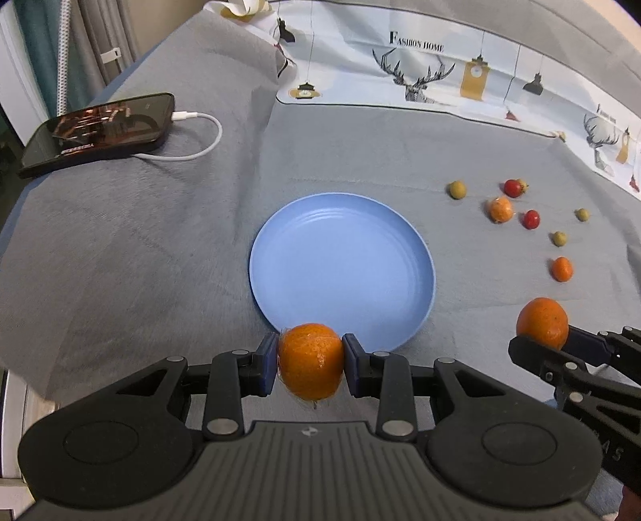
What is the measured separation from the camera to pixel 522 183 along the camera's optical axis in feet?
1.344

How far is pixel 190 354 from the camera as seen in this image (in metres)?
0.202

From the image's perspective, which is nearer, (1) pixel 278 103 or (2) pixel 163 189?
(2) pixel 163 189

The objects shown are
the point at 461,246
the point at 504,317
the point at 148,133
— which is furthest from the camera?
the point at 461,246

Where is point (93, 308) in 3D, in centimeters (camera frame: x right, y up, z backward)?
(-14.1, -2.6, -15.2)

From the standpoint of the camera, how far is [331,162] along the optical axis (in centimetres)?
42.2

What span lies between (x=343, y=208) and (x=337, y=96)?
0.306 meters

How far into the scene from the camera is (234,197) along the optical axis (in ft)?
1.002

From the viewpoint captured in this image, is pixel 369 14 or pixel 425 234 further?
pixel 369 14

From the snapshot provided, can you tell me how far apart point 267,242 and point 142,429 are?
0.277 metres

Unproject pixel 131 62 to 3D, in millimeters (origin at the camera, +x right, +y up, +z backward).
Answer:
(-530, 599, -592)

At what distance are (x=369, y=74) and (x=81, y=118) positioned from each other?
1.849ft

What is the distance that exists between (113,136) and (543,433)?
30.0cm

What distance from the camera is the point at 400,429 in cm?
5.9

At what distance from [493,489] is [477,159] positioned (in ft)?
1.801

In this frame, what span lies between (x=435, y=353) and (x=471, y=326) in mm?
60

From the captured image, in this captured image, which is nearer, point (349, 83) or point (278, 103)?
point (278, 103)

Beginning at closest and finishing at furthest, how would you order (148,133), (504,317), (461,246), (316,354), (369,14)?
1. (316,354)
2. (148,133)
3. (504,317)
4. (461,246)
5. (369,14)

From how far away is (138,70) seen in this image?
0.239 m

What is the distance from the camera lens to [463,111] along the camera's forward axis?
1.685ft

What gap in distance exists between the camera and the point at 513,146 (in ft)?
1.574

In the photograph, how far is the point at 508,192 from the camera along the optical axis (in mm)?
417

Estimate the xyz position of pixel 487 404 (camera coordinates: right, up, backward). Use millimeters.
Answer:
(46, -36, -62)
